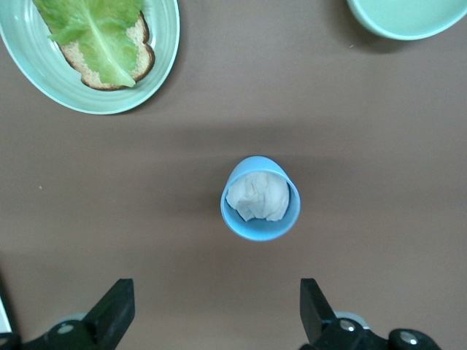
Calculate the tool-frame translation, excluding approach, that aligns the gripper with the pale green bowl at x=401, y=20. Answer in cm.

The gripper should go 19.0 centimeters to the right and 22.1 centimeters up.

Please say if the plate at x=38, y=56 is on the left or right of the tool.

Looks like left.

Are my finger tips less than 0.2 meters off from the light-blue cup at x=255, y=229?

yep

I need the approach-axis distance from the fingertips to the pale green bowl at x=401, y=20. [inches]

6.3 inches.

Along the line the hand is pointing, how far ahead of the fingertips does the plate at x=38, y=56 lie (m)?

0.186 meters in the pointing direction.

